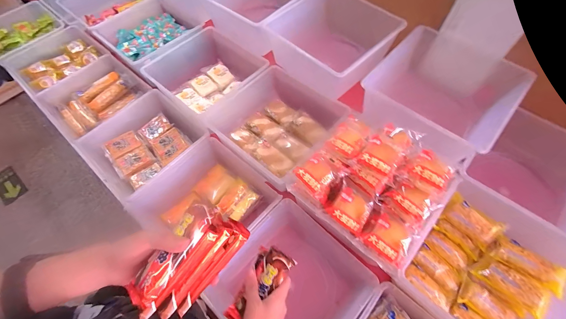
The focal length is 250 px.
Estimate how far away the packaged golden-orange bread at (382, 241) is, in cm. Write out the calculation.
Edge pixels: (369, 224), (406, 251)
Real span ≈ 9.2 cm
Span in the image = √((406 − 369)² + (251 − 224)²) = 46 px
Depth = focal length × real span / span in the image = 250 × 9.2 / 46 = 50.0 cm
